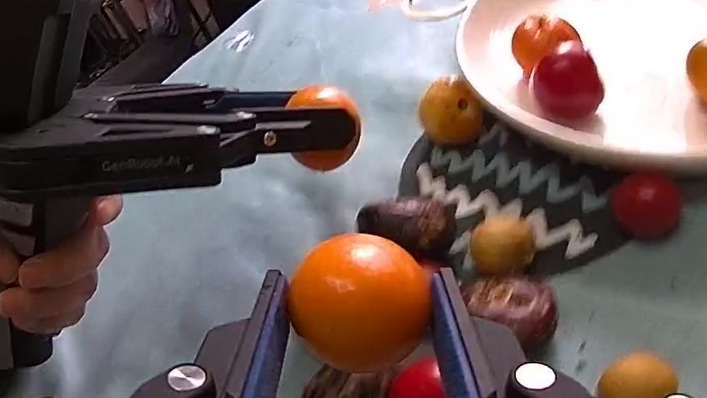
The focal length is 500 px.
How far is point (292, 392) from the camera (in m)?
0.20
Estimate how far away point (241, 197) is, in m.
0.32
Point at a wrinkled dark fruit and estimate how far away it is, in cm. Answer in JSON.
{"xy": [418, 223], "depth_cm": 20.2}
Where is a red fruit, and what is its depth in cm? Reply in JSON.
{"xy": [647, 198], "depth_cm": 17.8}
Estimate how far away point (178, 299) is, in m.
0.27
